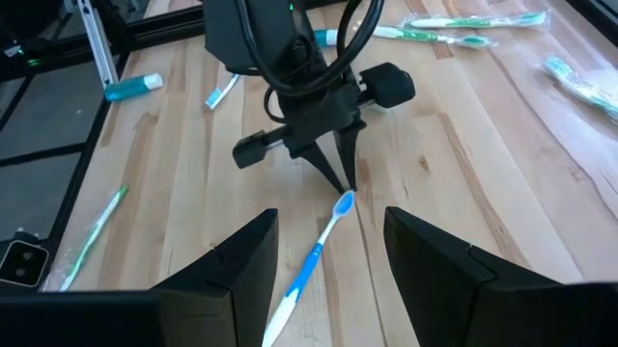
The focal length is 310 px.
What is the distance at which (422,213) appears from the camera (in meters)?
0.323

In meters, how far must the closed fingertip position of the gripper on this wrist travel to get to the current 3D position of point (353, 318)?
0.208

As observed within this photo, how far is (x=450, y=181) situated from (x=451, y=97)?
0.126 meters

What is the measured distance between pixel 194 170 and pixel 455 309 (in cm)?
38.8

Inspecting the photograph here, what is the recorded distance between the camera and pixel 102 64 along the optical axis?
53.6 cm

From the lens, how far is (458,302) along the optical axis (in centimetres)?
6.6

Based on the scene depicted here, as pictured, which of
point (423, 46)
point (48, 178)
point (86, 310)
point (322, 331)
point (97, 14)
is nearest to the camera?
point (86, 310)

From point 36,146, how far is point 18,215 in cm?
49.2

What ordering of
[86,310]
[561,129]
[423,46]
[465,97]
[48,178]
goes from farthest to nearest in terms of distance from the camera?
[48,178] > [423,46] > [465,97] > [561,129] > [86,310]

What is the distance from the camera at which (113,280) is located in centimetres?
34.3

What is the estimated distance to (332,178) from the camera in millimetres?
330

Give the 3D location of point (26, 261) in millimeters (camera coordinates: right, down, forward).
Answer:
(-306, 97, 339)

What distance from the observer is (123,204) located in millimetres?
398

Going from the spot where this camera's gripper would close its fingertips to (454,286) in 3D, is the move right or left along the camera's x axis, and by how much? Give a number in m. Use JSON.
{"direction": "right", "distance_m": 0.021}

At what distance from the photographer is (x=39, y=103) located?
2.099 m

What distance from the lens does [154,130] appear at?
18.30 inches

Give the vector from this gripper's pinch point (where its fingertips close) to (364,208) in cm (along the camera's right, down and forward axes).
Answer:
(5.0, 2.0, 22.8)

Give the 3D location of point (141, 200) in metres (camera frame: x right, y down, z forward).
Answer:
(-0.211, 0.036, 0.397)

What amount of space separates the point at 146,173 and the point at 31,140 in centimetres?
209.0

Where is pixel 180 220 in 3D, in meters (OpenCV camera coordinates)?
(-0.151, 0.056, 0.371)

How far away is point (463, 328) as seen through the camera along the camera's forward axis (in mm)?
65

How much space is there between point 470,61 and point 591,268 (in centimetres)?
28.4

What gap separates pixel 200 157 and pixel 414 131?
27.7cm

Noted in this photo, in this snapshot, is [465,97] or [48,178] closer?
[465,97]

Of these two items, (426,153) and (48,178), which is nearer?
(426,153)

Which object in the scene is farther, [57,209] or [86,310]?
[57,209]

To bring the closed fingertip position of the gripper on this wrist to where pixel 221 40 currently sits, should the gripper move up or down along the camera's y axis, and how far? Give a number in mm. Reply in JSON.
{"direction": "up", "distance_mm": 107}
